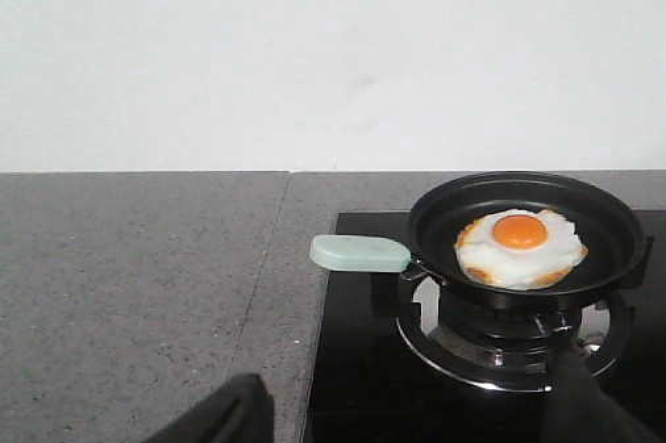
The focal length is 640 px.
If I crop a thin strip at a time from the right side, which of the fried egg at (516, 249) or the pale green handle stays in the picture longer?
(A) the pale green handle
(B) the fried egg
-> A
If the arm picks up objects in order from the left of the image to the right, which does it grab first, the fried egg at (516, 249) or the pale green handle?
(A) the fried egg
(B) the pale green handle
-> B
